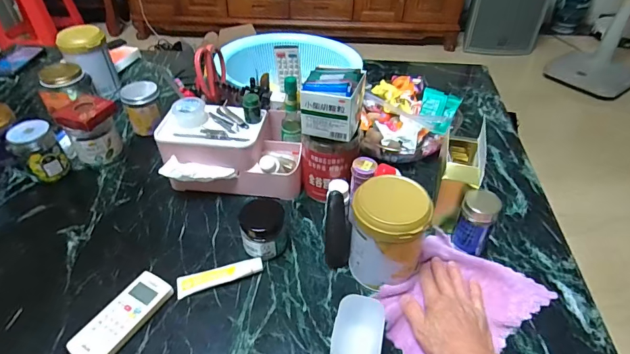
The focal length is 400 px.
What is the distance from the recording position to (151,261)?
619 millimetres

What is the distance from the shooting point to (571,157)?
1747 mm

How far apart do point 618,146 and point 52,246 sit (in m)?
2.015

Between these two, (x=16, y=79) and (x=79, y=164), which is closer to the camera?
(x=79, y=164)

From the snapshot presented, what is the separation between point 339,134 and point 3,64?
104.1 cm

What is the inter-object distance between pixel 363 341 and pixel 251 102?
1.384 feet

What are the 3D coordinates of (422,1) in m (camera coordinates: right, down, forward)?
(0.604, -0.986, 2.231)

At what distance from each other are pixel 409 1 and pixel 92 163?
6.541ft

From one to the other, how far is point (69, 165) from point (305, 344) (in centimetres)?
58.4

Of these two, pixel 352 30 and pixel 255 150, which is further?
pixel 352 30

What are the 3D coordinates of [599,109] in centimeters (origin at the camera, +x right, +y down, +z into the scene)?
(139.0, -32.8, 194.5)

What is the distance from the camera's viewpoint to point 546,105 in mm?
2202

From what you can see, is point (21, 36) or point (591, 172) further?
point (21, 36)

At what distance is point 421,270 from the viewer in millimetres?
575

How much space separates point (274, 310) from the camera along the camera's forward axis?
0.554m

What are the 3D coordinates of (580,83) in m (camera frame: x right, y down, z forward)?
(1.325, -0.467, 1.986)

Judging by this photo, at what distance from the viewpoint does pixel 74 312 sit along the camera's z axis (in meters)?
0.551

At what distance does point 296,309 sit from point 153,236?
0.275 metres

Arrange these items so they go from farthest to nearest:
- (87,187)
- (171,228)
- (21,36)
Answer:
1. (21,36)
2. (87,187)
3. (171,228)

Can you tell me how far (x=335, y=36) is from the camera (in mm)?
2333

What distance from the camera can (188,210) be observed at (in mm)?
697

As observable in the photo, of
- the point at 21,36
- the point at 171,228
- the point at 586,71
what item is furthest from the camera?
the point at 21,36

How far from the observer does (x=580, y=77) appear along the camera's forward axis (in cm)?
198.4
